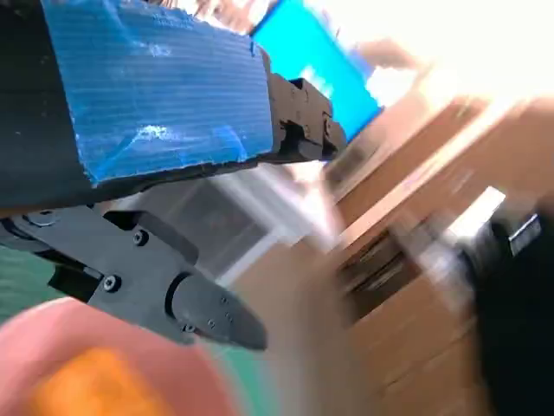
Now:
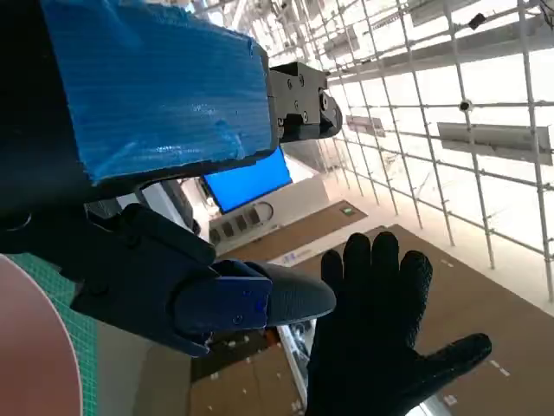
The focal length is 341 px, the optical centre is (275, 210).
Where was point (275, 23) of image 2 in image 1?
out of view
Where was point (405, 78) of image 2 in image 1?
out of view
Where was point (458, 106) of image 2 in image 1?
out of view
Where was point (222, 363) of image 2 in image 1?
[367, 304]
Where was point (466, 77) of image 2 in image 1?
out of view
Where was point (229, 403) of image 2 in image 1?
[385, 339]
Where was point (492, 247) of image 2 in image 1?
out of view
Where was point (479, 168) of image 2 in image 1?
out of view
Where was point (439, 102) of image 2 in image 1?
out of view
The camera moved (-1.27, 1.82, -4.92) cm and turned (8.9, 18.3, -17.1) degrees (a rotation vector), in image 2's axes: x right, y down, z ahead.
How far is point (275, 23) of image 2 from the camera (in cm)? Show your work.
Same point in image 1: out of view, so can't triangulate
Estimated depth ≈ 504.9 cm
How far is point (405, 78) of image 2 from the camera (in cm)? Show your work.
Same point in image 1: out of view, so can't triangulate
Estimated depth ≈ 374.1 cm
